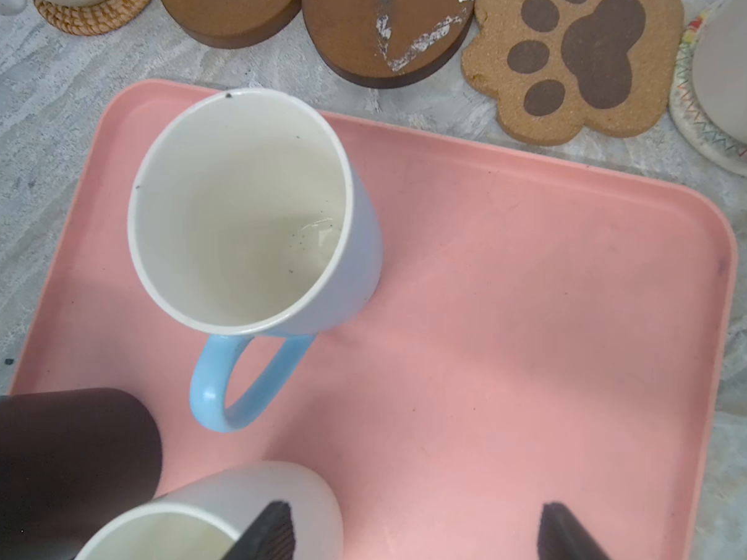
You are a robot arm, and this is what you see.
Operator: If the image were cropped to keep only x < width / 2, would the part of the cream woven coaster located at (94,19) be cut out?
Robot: no
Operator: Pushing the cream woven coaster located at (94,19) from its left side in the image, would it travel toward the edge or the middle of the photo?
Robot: the middle
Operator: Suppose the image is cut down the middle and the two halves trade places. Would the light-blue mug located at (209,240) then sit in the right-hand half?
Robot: yes
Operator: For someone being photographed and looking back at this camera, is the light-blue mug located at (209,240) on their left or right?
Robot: right
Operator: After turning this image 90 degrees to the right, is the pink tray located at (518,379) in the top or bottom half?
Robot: bottom
